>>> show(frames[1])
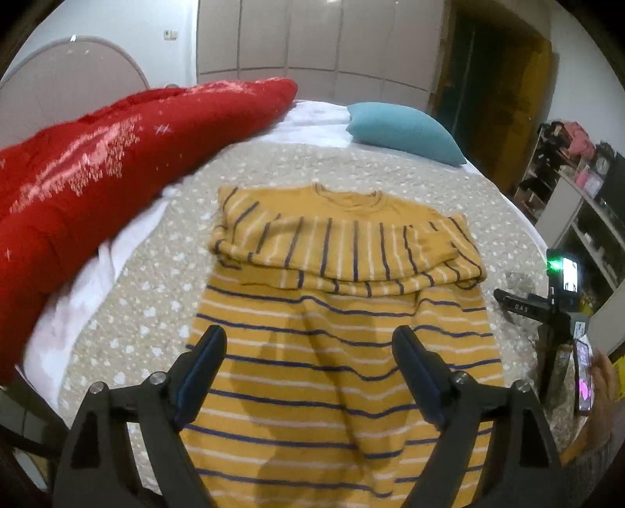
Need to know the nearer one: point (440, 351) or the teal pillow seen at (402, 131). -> point (440, 351)
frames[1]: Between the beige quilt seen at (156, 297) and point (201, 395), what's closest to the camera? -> point (201, 395)
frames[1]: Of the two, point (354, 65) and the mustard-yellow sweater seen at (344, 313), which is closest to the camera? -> the mustard-yellow sweater seen at (344, 313)
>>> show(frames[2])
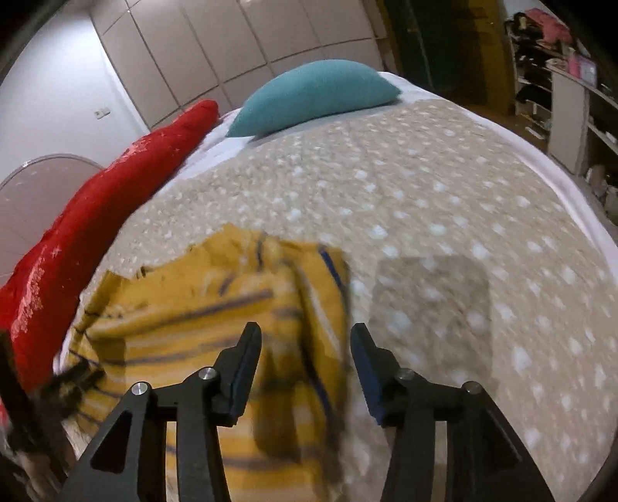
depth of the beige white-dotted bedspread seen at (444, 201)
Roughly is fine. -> 209 mm
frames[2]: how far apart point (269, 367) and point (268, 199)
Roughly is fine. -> 240 mm
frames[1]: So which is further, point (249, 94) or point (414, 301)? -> point (249, 94)
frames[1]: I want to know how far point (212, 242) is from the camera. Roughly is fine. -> 274 mm
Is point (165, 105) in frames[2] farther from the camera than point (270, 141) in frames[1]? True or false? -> true
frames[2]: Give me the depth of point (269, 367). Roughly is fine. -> 120 mm
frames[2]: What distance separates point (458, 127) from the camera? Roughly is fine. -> 284 mm
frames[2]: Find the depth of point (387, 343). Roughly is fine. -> 151 mm
